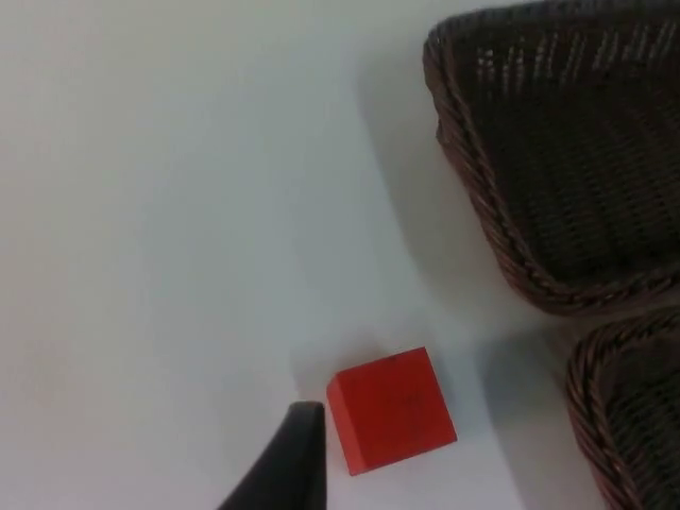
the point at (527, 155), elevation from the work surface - 18 millimetres
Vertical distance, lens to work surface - 361 millimetres
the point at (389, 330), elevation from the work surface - 0 millimetres
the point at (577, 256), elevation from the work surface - 18 millimetres
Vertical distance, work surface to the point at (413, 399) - 50 millimetres
